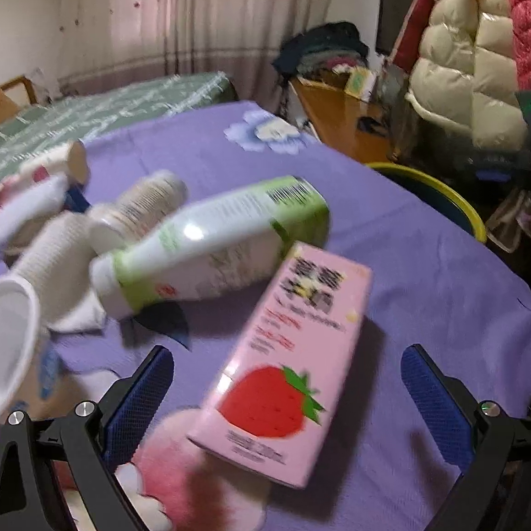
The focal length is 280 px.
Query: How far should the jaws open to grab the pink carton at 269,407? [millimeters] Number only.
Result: 48
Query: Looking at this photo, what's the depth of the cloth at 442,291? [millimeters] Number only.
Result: 199
